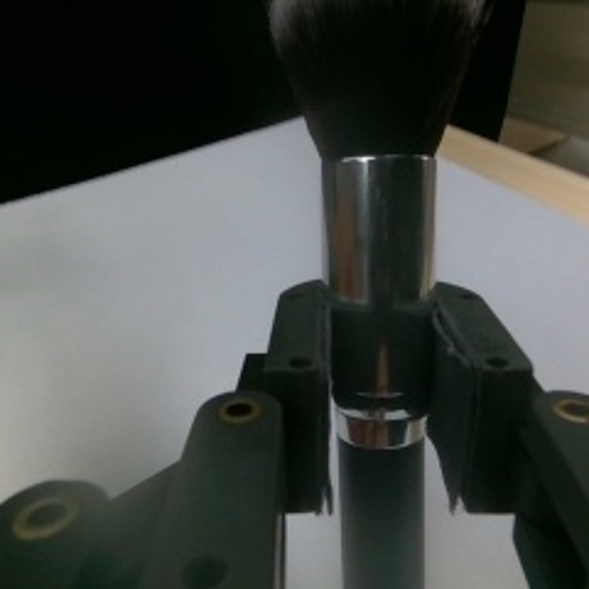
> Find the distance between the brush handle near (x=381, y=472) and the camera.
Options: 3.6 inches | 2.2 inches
3.6 inches
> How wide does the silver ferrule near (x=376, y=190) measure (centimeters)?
1.8 centimeters
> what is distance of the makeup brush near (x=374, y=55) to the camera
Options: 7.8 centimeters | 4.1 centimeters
7.8 centimeters
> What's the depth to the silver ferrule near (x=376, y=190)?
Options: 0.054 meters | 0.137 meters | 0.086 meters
0.086 meters
